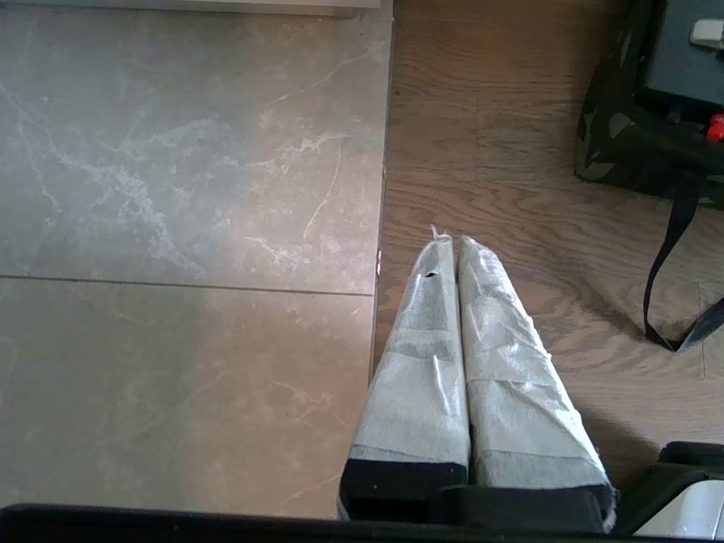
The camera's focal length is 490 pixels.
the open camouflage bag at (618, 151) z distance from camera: 22 inches
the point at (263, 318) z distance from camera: 26 inches
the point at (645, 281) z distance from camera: 25 inches
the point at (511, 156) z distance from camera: 27 inches
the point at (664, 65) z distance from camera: 19 inches
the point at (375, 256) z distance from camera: 26 inches
